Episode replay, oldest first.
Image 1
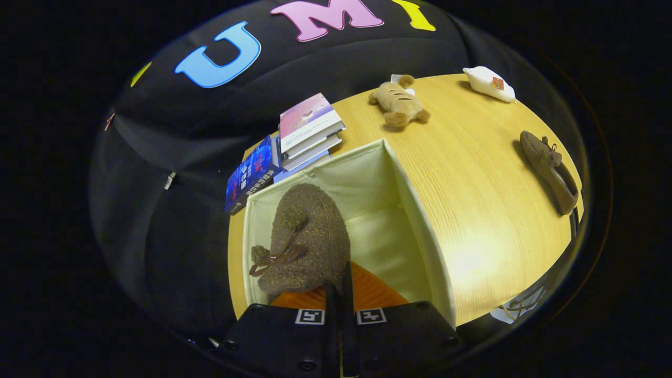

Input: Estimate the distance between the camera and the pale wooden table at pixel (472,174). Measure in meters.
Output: 0.269
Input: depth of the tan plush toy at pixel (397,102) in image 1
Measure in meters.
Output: 0.348
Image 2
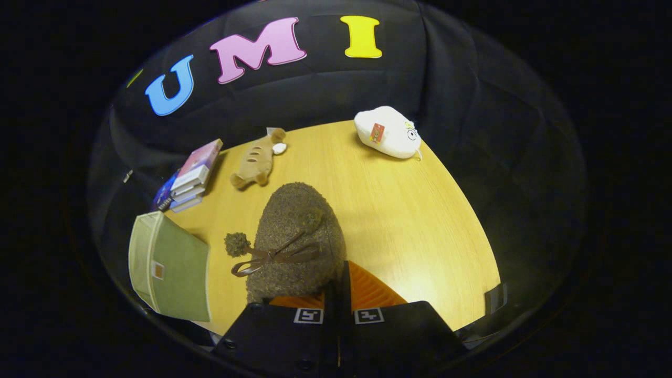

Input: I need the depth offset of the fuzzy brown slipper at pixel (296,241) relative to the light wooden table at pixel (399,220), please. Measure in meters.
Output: -0.216
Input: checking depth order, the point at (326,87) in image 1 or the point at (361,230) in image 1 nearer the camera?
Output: point at (361,230) in image 1
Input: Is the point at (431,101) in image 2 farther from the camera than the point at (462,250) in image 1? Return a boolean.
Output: true
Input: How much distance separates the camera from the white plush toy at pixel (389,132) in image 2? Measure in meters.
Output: 0.372
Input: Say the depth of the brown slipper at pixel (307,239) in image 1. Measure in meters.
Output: 0.125
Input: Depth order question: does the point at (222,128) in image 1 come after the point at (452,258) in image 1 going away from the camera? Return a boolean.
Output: true
